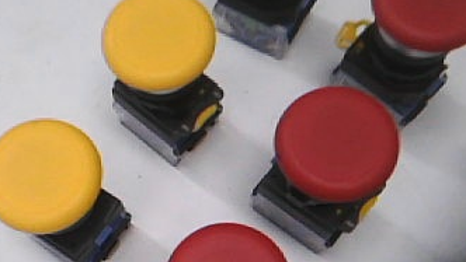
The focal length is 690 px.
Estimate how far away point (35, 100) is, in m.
0.305
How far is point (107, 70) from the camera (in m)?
0.307
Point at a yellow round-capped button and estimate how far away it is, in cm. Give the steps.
Position in the image: (44, 167)
Endpoints: (42, 119), (42, 233)
Span in the image = 233 - 119 = 114 px
Actual span ≈ 3.7 cm
Distance = focal length · actual span / span in the image = 690 · 3.7 / 114 = 22.4 cm
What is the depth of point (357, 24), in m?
0.267
